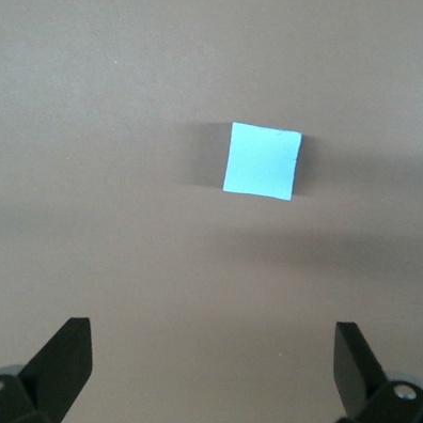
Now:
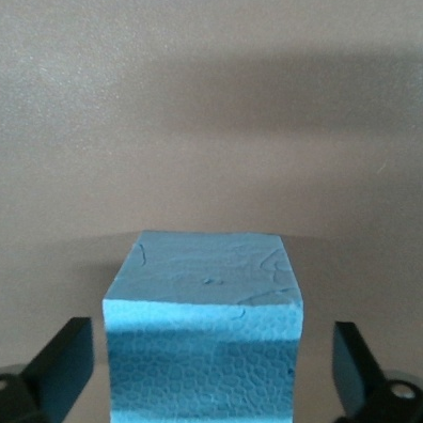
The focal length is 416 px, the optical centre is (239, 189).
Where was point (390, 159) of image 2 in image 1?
[341, 105]
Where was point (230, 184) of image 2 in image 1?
[274, 107]
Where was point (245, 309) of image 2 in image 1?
[281, 131]
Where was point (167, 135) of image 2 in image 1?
[252, 83]
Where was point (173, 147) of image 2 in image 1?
[253, 89]
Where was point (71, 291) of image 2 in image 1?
[199, 147]
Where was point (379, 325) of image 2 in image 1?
[332, 180]
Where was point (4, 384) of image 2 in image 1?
on the gripper
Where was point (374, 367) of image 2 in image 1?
on the gripper
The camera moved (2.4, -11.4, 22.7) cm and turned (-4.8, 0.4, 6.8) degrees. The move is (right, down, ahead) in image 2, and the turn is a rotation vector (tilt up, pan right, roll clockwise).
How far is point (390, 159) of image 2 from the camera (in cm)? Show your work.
In image 1: (341, 105)
Lens distortion: small
Without the rotation = (341, 105) rotated by (4.8, -0.4, -6.8) degrees = (327, 57)
Parallax in y = 57 − 159 = -102 px
Pixels from centre = 57 − 189 = -132 px
Depth = (focal length × move down − pixels from centre × move ahead) / parallax = (416 × (-11.4) − (-132) × 22.7) / (-102) = (-4742.4 − (-2996.4)) / (-102) = -1746 / (-102) = 17.1 cm
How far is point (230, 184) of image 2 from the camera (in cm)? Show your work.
In image 1: (274, 107)
Lens distortion: small
Without the rotation = (274, 107) rotated by (4.8, -0.4, -6.8) degrees = (260, 67)
Parallax in y = 67 − 184 = -117 px
Pixels from centre = 67 − 189 = -122 px
Depth = (focal length × move down − pixels from centre × move ahead) / parallax = (416 × (-11.4) − (-122) × 22.7) / (-117) = (-4742.4 − (-2769.4)) / (-117) = -1973 / (-117) = 16.9 cm
